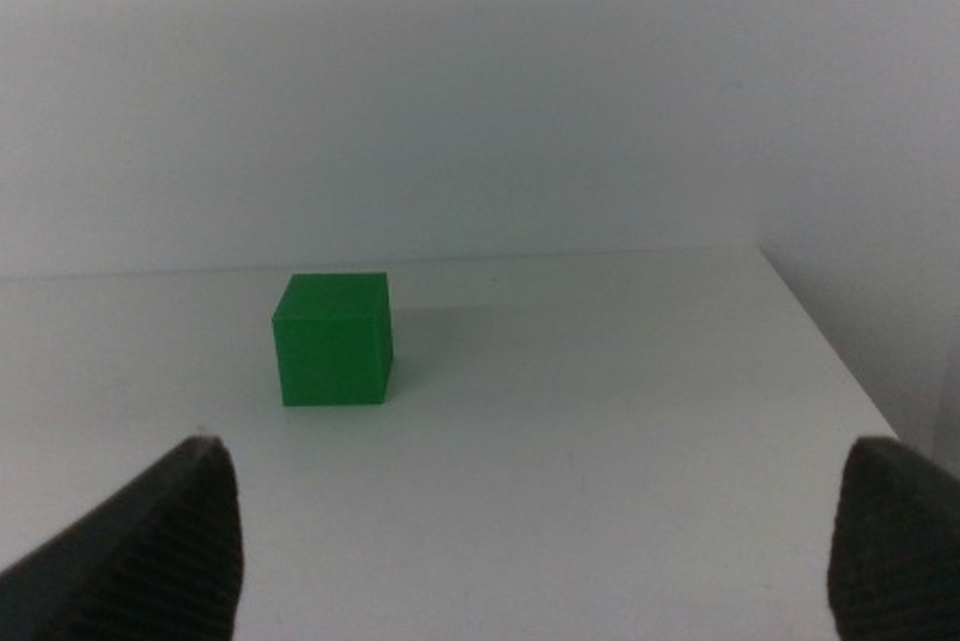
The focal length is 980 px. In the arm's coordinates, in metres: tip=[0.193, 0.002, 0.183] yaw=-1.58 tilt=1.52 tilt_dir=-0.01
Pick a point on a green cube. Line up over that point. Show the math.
Green cube: pixel (333, 337)
Going straight down, the gripper lands: below the image
Offset right in the image ≈ -0.079 m
Offset up in the image ≈ 0.326 m
Image right, in the arm's axes = (cos(yaw), sin(yaw)) = (cos(-1.58), sin(-1.58)) = (-0.009, -1.000)
Image up, in the arm's axes = (-sin(yaw), cos(yaw)) = (1.000, -0.009)
Move = offset right · image right + offset up · image up = -0.079 · (-0.009, -1.000) + 0.326 · (1.000, -0.009) = (0.327, 0.076) m
Target = tip + move = (0.193, 0.002) + (0.327, 0.076) = (0.520, 0.078) m
Length of the move = √(0.327² + 0.076²) = 0.336 m
Lined up to begin with (within 0.02 m)? 0.336 ≥ 0.02, so no
